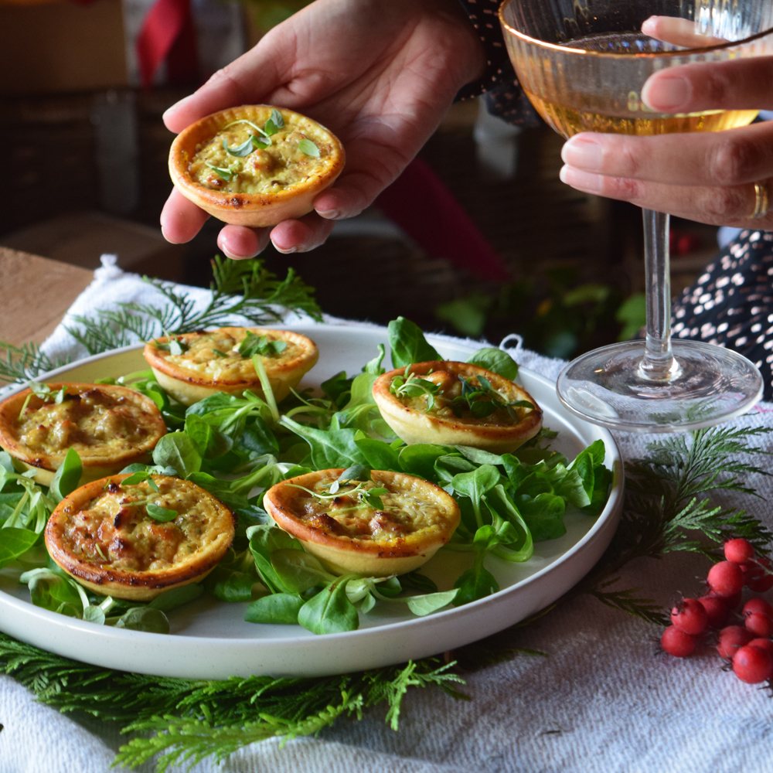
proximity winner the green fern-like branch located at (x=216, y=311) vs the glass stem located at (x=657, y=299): The glass stem
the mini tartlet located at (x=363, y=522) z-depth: 0.476 metres
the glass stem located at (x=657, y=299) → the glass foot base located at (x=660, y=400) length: 0.038 metres
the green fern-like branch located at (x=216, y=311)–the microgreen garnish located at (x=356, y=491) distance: 0.235 metres
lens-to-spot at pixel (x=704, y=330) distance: 0.712 metres
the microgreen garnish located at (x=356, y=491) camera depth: 0.482 metres
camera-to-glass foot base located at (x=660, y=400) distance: 0.499 metres
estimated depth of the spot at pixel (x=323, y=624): 0.446 metres
